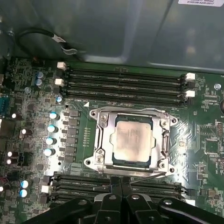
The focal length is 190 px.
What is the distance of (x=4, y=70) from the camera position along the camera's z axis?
222 mm

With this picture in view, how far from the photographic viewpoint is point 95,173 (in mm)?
205

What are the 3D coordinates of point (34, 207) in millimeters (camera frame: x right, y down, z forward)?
(-84, 104, 197)

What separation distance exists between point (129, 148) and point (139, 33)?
0.380 feet

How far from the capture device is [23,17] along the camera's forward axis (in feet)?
0.518

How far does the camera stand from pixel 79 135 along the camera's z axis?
0.693ft

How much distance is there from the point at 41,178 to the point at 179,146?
159 millimetres

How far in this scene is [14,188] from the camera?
0.654 ft

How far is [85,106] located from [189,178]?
0.468 feet

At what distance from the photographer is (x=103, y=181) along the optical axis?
19.9 centimetres

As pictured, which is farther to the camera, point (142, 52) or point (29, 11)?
point (142, 52)

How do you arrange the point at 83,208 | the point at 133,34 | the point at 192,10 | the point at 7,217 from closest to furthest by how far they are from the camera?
the point at 83,208, the point at 192,10, the point at 133,34, the point at 7,217

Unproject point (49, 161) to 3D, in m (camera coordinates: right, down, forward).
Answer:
(-0.070, 0.055, 0.206)

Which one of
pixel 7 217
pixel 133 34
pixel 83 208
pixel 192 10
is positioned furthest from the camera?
pixel 7 217

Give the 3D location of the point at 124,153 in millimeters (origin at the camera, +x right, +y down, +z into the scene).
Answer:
(13, 45, 202)

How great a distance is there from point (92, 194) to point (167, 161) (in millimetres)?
89

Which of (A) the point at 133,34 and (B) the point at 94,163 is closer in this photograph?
(A) the point at 133,34

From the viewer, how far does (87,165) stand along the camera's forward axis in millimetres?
205

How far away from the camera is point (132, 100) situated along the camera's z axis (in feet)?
0.710

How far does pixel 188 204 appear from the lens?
100 mm

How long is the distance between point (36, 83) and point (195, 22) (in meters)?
0.172

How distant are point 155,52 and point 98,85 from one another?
0.242 ft

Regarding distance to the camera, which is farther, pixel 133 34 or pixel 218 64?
pixel 218 64
